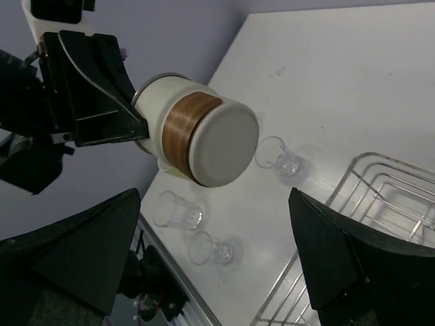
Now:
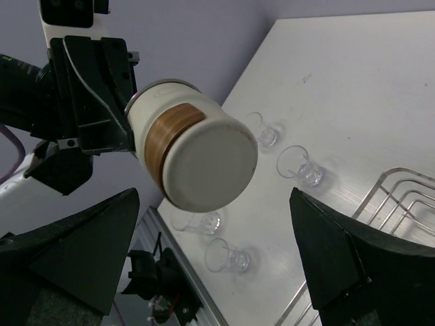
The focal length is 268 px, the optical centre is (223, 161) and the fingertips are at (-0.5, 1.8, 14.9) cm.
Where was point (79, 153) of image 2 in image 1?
[49, 150]
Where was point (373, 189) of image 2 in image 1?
[345, 174]
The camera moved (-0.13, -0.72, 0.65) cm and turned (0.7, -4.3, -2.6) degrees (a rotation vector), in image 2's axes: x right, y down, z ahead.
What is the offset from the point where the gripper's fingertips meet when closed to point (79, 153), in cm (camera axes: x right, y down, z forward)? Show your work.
Same point in image 1: (49, 150)
Lens distortion: small
Without the rotation = (49, 150) rotated by (-0.7, 4.3, 2.6) degrees = (77, 147)
Disparity in y = 147 - 153 = -6 px, too small to triangulate
Depth by eye ≈ 32.1 cm
Right of the camera ≈ -17.4 cm
Down from the camera ≈ -0.9 cm
Offset = (right, down, depth) - fingertips = (-17.4, -0.9, 32.1) - (-0.5, 1.8, 14.9) = (-16.9, -2.7, 17.2) cm
Is that point where the fingertips would close? no
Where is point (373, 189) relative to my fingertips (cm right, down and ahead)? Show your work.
Same point in image 1: (345, 174)
Lens distortion: small
Without the rotation = (345, 174) rotated by (-0.7, 4.3, 2.6) degrees = (369, 184)
Disparity in y = 184 - 189 = -5 px, too small to triangulate
Depth by eye ≈ 32.9 cm
Right of the camera ≈ 18.7 cm
Down from the camera ≈ 3.5 cm
Offset = (right, down, depth) - fingertips = (18.7, 3.5, 32.9) - (-0.5, 1.8, 14.9) = (19.2, 1.7, 18.0) cm
Is that point where the fingertips would close? no
